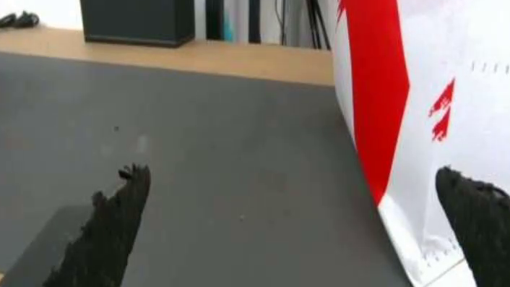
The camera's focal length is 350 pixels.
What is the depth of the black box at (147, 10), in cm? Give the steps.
Actual size ≈ 22.8 cm
Opposite edges: (81, 8), (193, 13)
Size in pixels = √((193 - 81)² + (13 - 8)²) = 112 px
Distance = focal length · actual size / size in pixels = 350 · 22.8 / 112 = 71.2 cm
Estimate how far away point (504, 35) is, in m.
0.163
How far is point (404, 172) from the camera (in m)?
0.207
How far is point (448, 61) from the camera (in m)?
0.173
